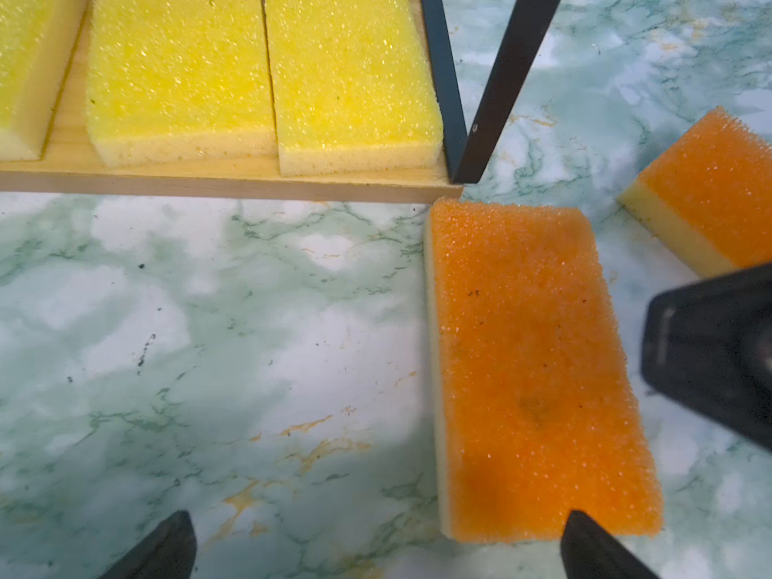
> If the gripper drifted off the bright yellow rectangular sponge at (354, 92) and ended up over the placed yellow sponge at (178, 78), which way did it drift, right or left?
Left
> Drag the placed yellow sponge at (178, 78) horizontally toward the nearest side edge of the frame. Which of its sides is at the back, left or right?
Right
> If the robot finishes with the bright yellow rectangular sponge at (354, 92) and moves on to the orange rectangular foam sponge at (541, 451), is its sideways motion in the image to the right or left?
Right
> Ranking the objects by how close they appear to the image's bottom edge, closest first, does the orange rectangular foam sponge at (541, 451) rank above the placed yellow sponge at (178, 78)?
Yes
